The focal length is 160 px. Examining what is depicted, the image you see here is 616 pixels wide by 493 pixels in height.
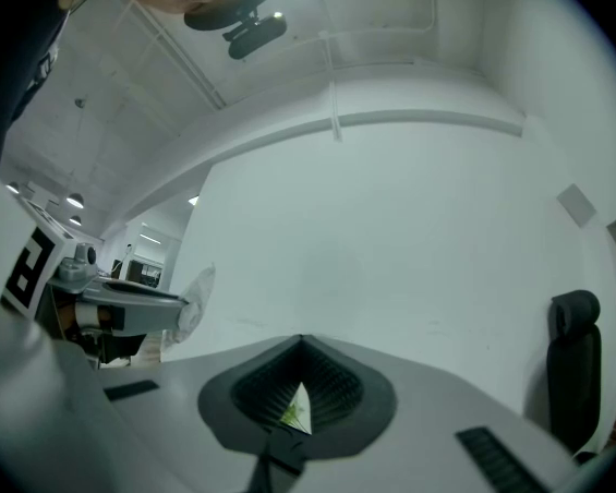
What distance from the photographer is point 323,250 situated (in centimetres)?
60.3

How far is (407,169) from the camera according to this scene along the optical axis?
0.617m

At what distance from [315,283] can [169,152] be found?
3.101 m

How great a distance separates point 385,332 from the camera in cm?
44.5

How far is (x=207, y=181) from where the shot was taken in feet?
3.553

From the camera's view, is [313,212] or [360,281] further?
[313,212]

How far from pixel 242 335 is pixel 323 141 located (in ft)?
3.423

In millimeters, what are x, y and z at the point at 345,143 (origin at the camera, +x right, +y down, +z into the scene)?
(196, -546, 781)

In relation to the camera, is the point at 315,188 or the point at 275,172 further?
the point at 275,172

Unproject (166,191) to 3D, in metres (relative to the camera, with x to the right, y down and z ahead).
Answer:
(-1.655, -0.665, 1.516)

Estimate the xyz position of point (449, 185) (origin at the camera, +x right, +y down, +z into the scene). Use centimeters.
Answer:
(57.9, -25.3, 53.2)

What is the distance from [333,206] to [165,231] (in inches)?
185.34

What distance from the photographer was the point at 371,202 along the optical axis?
61.4 centimetres

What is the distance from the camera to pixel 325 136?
84.8 centimetres

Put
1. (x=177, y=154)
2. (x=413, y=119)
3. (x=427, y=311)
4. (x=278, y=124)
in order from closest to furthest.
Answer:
1. (x=427, y=311)
2. (x=413, y=119)
3. (x=278, y=124)
4. (x=177, y=154)

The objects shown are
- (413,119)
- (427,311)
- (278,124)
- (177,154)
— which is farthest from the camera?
(177,154)

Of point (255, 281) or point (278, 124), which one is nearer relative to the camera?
point (255, 281)

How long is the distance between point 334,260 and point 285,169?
57.2cm

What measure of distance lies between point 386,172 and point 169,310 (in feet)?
2.618

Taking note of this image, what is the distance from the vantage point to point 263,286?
624 mm

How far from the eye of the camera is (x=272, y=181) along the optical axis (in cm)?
83.1

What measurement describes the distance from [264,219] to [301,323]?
0.482 m

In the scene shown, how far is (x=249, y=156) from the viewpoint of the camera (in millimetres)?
1010
